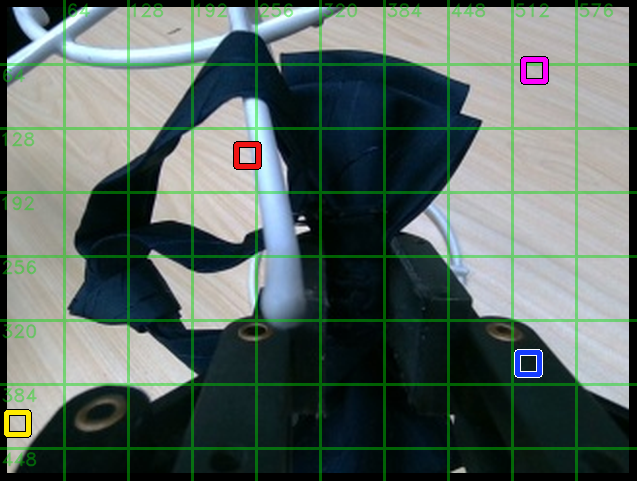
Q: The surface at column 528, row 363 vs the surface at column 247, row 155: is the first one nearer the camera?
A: yes
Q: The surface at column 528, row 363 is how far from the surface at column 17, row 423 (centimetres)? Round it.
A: 33
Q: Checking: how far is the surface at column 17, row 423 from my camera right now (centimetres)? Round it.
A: 27
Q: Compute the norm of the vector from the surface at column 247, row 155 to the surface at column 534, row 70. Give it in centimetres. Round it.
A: 23
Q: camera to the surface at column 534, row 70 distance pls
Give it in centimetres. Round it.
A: 33
